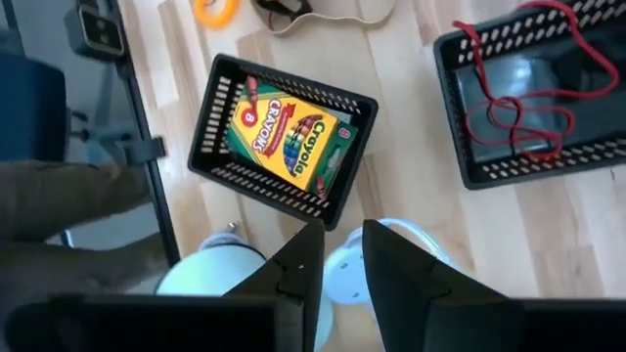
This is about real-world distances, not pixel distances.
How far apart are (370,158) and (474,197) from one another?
0.318ft

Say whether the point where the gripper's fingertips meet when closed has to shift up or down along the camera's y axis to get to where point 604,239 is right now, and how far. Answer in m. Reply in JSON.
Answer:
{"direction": "down", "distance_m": 0.030}

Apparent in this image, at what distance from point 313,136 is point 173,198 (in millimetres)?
204

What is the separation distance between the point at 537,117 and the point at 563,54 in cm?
5.0

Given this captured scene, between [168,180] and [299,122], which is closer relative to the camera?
[299,122]

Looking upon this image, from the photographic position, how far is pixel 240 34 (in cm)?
33.3

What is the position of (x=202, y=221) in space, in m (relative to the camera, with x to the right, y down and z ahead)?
(-0.129, 0.051, 0.369)

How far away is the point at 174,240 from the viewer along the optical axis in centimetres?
38.5

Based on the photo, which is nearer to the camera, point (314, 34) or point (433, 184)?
point (433, 184)

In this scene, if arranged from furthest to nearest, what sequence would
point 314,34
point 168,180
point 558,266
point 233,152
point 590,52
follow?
1. point 168,180
2. point 233,152
3. point 314,34
4. point 558,266
5. point 590,52

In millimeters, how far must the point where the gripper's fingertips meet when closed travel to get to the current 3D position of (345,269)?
178

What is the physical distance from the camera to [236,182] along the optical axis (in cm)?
29.6

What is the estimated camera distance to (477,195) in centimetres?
27.5

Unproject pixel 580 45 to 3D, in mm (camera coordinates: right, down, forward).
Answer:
(190, -94, 224)

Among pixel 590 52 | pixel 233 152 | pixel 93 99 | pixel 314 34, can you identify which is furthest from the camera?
pixel 93 99

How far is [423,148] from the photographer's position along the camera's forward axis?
28.6cm

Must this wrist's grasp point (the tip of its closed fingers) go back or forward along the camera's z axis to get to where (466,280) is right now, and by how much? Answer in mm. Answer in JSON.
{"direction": "back", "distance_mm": 46}

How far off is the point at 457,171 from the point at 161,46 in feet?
1.139

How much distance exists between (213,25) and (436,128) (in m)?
0.254

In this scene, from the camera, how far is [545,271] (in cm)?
26.3

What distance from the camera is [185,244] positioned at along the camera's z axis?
379 mm

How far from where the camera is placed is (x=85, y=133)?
138.6cm

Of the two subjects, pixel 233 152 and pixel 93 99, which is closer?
pixel 233 152

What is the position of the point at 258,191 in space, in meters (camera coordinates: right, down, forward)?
(-0.051, 0.012, 0.292)

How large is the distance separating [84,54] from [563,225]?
19.42 inches

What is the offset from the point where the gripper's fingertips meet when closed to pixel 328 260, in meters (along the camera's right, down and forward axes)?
(0.002, 0.053, 0.165)

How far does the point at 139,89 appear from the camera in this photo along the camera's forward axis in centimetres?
38.2
